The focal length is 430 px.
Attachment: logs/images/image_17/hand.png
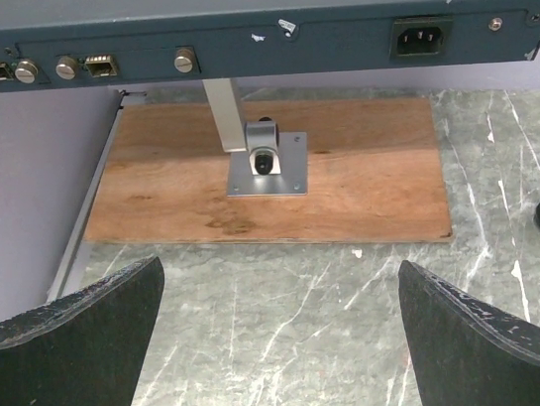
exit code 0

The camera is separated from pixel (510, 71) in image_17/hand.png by 58 centimeters.
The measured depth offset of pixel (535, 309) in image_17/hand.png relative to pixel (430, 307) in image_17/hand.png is 32 centimeters.
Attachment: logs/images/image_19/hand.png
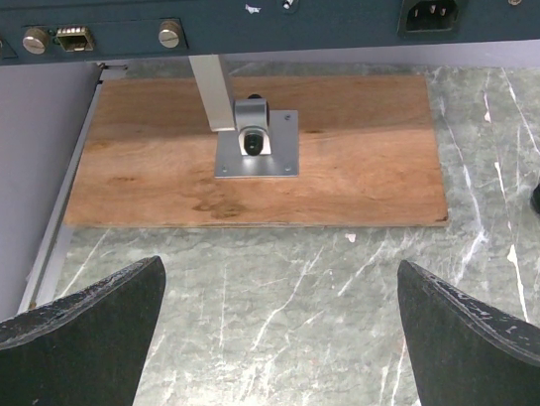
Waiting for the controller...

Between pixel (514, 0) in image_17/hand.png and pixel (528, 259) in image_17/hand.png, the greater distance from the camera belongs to pixel (528, 259) in image_17/hand.png.
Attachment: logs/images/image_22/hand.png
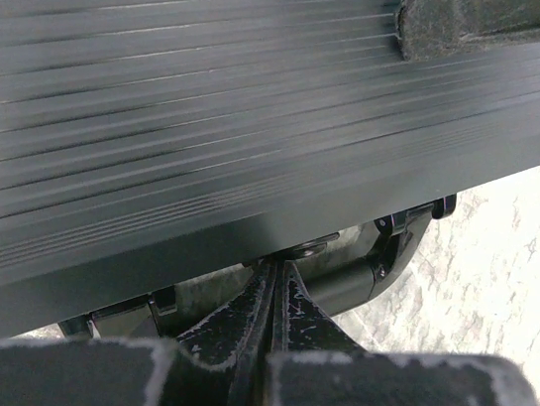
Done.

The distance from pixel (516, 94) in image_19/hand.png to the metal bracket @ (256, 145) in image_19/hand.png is 36 centimeters.
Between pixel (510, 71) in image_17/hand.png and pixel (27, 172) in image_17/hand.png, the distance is 64 centimeters.
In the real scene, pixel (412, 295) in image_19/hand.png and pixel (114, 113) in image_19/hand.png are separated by 54 centimeters, point to point.
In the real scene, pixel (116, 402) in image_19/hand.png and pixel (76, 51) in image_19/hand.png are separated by 19 centimeters, point to point.
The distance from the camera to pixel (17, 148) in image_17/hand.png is 50 centimeters.
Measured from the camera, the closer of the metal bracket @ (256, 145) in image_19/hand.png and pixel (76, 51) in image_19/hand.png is pixel (76, 51) in image_19/hand.png.
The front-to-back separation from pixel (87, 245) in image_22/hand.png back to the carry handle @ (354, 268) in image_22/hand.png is 11 centimeters.
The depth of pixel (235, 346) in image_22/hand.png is 8 centimeters.
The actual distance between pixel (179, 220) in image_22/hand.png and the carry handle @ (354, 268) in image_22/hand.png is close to 12 centimeters.
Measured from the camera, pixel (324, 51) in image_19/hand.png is 60 centimeters away.
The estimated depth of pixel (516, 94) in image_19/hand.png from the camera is 56 centimeters.
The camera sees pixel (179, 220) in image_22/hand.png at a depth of 9 centimeters.
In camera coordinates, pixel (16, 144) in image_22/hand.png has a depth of 8 centimeters.
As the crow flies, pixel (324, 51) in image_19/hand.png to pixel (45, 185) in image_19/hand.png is 41 centimeters.
